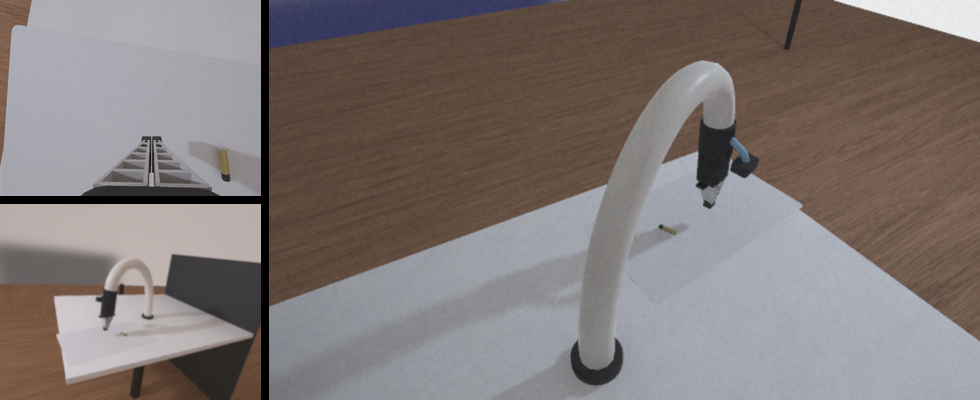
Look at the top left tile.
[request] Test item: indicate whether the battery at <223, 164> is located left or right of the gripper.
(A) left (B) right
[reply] B
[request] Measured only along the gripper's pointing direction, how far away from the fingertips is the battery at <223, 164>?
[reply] 1.0 inches
